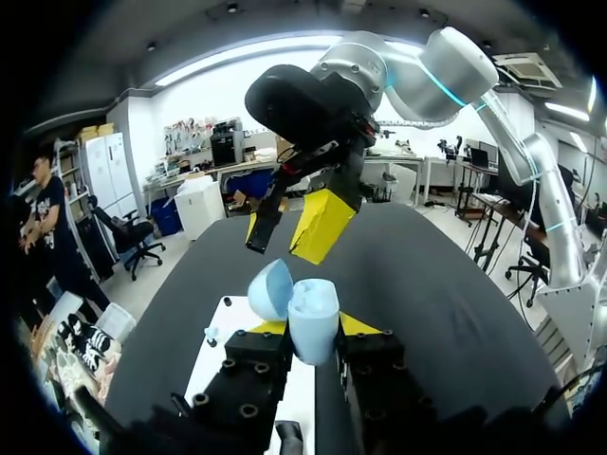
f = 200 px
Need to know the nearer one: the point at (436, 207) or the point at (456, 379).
The point at (456, 379).
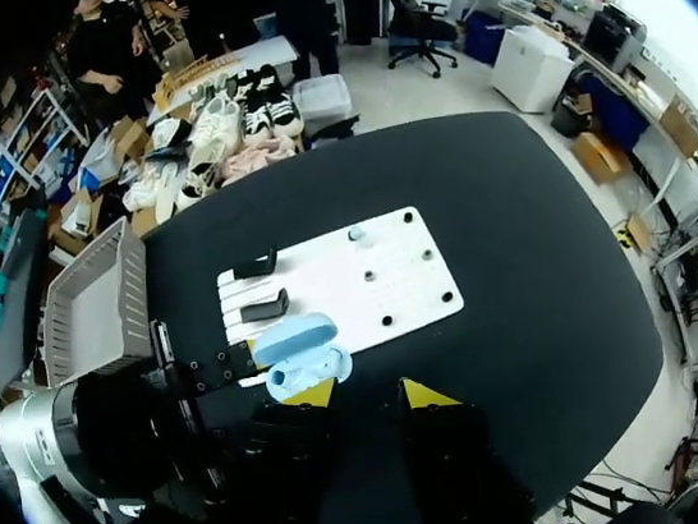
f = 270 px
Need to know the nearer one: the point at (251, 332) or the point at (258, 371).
The point at (258, 371).
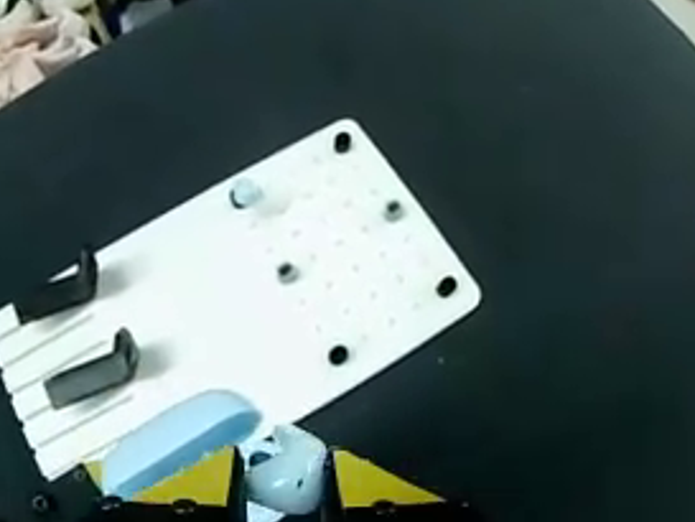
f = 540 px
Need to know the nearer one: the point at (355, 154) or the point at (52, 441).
The point at (52, 441).
